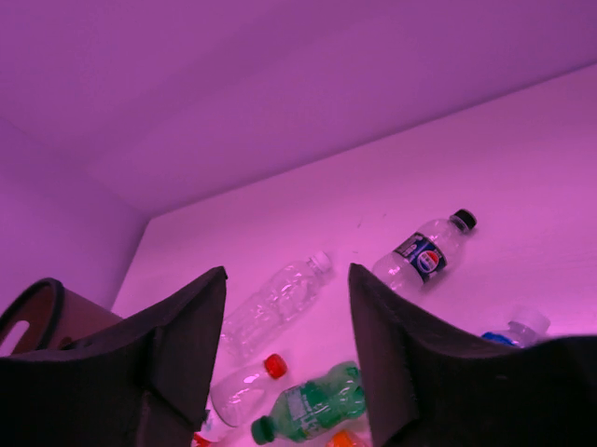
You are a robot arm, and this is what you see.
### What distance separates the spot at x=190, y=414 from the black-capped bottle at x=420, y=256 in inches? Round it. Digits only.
15

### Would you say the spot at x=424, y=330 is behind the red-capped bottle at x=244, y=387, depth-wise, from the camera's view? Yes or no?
no

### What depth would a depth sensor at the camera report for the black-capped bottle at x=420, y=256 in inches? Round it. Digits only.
18

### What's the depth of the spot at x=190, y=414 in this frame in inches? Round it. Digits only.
4

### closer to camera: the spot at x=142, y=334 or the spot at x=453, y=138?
spot at x=142, y=334

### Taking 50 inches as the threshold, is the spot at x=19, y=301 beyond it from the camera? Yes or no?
no

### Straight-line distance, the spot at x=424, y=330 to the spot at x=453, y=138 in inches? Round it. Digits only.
23

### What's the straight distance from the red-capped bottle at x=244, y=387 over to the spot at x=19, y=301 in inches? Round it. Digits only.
15

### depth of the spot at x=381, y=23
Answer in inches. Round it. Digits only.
21

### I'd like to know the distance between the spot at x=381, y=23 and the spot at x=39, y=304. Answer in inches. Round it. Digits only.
27

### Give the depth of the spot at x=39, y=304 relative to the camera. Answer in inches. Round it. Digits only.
23

